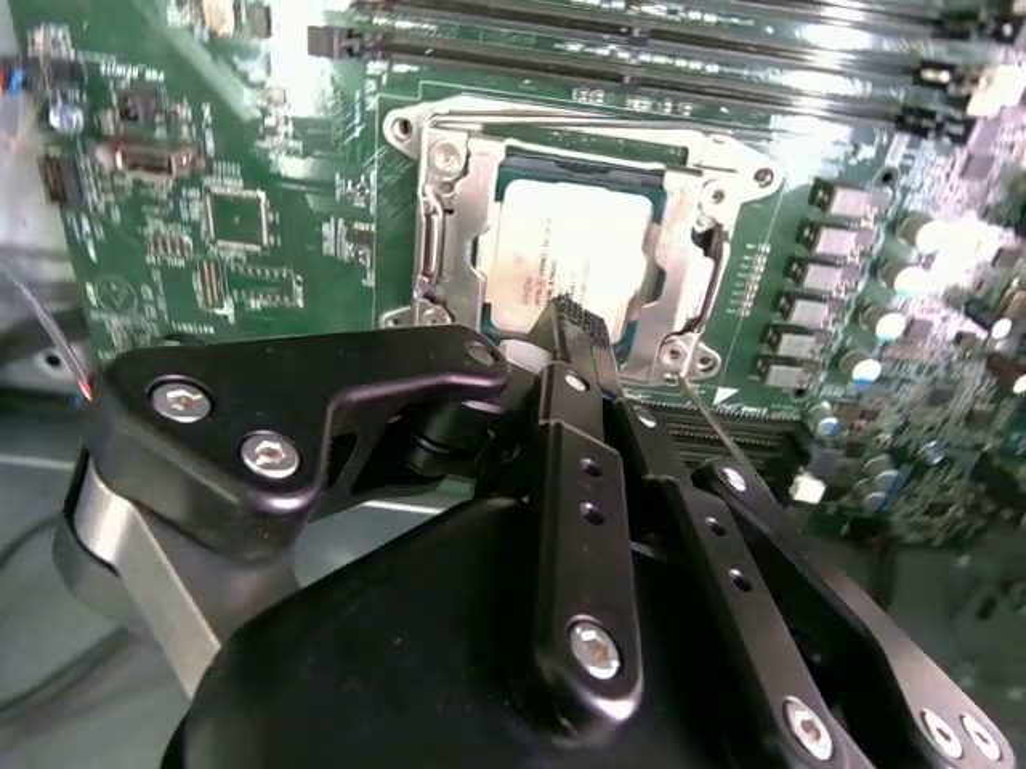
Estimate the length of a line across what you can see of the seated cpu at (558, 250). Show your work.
True size ≈ 4.5 cm
Edge pixels: (478, 239), (646, 263)
Apparent size = sqrt((646 - 478)^2 + (263 - 239)^2) = 170 px
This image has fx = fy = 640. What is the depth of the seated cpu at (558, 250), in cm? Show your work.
Depth = focal length * true size / apparent size = 640 * 4.5 / 170 = 16.9 cm
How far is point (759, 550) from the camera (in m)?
0.11
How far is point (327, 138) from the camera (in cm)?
16.4
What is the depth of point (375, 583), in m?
0.07
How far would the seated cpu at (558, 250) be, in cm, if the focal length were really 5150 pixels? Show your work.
Depth = focal length * true size / apparent size = 5150 * 4.5 / 170 = 136.3 cm
